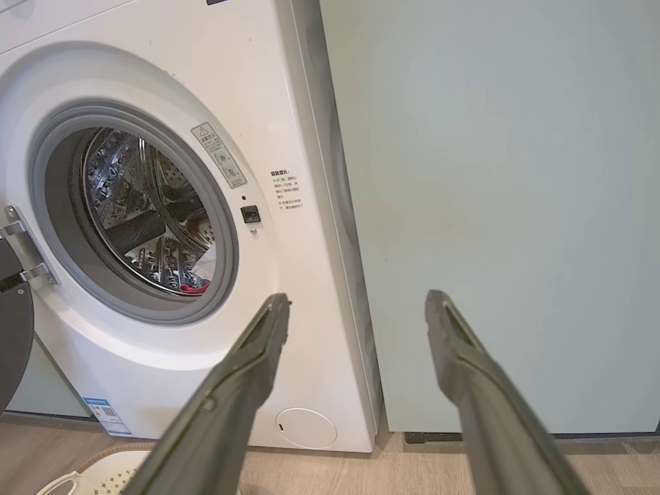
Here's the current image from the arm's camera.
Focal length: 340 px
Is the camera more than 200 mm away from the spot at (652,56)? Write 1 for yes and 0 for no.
1
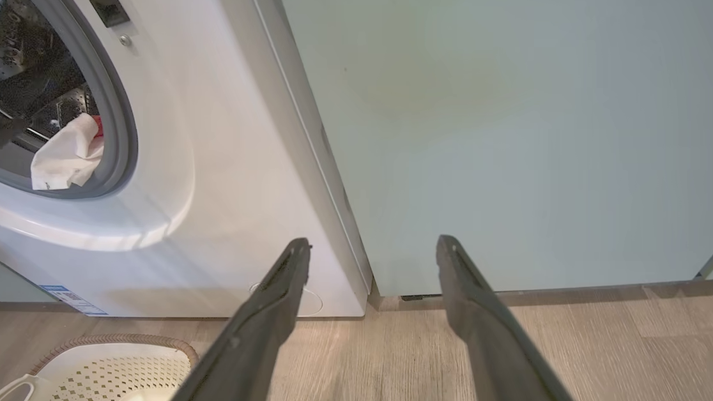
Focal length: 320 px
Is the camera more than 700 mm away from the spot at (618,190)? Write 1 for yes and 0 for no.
0
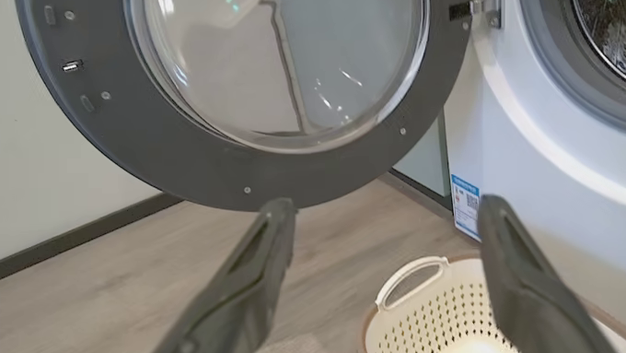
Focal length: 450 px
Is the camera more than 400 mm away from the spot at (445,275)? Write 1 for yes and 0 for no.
1
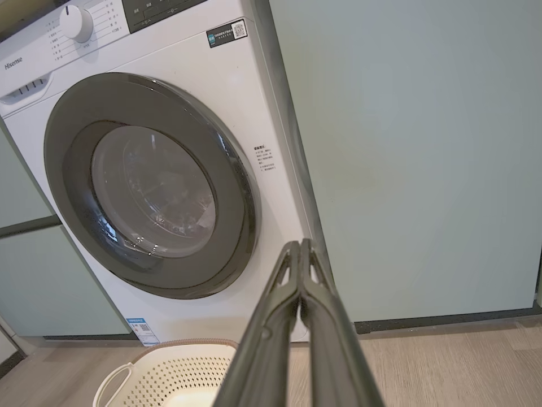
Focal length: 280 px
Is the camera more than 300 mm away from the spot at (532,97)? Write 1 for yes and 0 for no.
1
